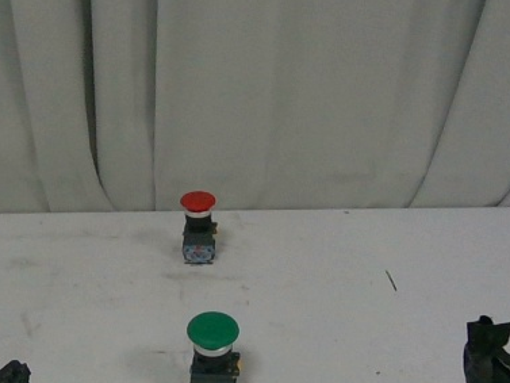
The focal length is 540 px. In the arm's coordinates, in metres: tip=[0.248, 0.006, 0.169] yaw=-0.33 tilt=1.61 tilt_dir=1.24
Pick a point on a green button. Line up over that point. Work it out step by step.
Green button: at (214, 330)
Where the gripper would land: below the picture
Error right in the picture ≈ 0.008 m
Error up in the picture ≈ 0.239 m
Picture right, in the arm's axes = (cos(yaw), sin(yaw)) = (cos(-0.33), sin(-0.33)) = (0.946, -0.324)
Picture up, in the arm's axes = (-sin(yaw), cos(yaw)) = (0.324, 0.946)
Move = error right × picture right + error up × picture up = 0.008 × (0.946, -0.324) + 0.239 × (0.324, 0.946) = (0.085, 0.224) m
Target = tip + move = (0.248, 0.006) + (0.085, 0.224) = (0.333, 0.230) m
Length of the move = √(0.085² + 0.224²) = 0.240 m
Lined up to begin with (within 0.02 m)? 0.240 ≥ 0.02, so no
